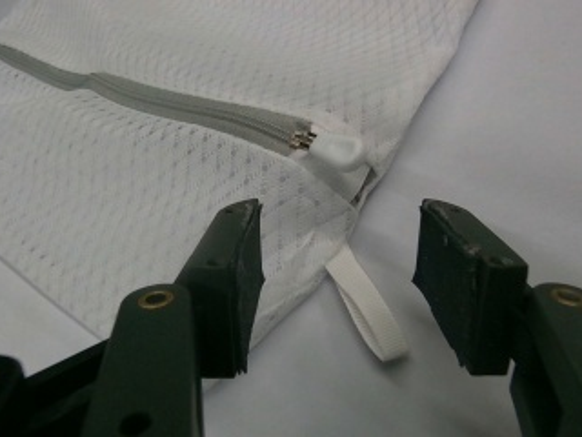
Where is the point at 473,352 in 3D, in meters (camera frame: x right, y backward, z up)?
(0.034, -0.071, -0.025)

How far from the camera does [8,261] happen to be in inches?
6.72

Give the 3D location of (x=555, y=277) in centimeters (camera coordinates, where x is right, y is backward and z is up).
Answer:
(7.5, -10.7, -1.7)

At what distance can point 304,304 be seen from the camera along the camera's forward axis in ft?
0.405

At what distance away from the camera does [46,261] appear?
16.4 cm

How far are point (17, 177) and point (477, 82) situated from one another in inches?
8.36

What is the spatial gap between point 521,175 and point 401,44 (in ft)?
0.272

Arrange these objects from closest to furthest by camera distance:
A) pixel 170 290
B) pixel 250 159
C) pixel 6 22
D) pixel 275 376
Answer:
pixel 170 290, pixel 275 376, pixel 250 159, pixel 6 22

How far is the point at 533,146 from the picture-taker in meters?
0.130

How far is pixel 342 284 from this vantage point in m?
0.122

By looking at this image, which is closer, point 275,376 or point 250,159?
point 275,376

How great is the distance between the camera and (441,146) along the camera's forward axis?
14.1cm

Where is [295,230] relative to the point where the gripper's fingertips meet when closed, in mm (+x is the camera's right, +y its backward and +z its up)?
(-15, -23, 2)

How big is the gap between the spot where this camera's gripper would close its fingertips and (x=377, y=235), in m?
0.022

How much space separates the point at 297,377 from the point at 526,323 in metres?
0.068

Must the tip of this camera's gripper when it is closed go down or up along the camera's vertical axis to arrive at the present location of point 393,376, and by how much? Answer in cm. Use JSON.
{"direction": "down", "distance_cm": 3.7}

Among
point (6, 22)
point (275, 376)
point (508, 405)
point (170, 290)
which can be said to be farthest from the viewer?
point (6, 22)

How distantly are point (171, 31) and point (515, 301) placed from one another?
225 millimetres

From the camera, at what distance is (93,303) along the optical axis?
14.7 centimetres

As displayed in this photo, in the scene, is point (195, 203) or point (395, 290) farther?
point (195, 203)

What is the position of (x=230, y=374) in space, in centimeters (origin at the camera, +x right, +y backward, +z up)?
(-1.1, -7.4, -2.9)

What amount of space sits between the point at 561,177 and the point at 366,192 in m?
0.063

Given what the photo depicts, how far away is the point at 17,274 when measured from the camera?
0.554 ft

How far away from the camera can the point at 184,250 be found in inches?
5.38

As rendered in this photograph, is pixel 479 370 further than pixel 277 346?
No

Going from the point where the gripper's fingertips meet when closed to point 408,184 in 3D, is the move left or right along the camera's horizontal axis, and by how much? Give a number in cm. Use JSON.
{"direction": "right", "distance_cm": 2.5}
